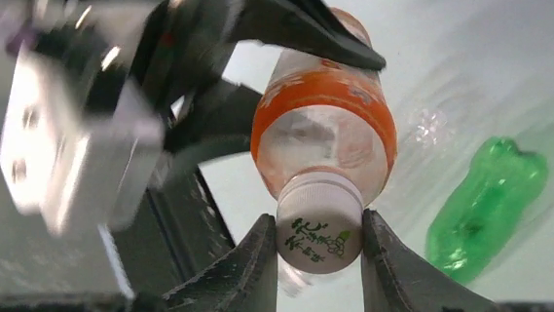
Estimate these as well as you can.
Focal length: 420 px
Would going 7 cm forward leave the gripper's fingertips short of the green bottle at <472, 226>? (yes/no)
Yes.
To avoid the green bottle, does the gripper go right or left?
left
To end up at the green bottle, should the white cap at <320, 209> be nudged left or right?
right
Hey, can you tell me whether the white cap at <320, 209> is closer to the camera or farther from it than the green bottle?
closer
